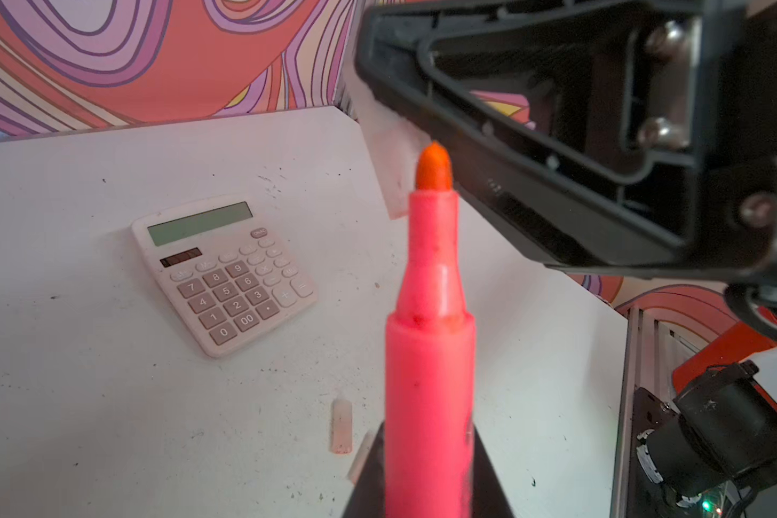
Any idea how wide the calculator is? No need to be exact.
0.12 metres.

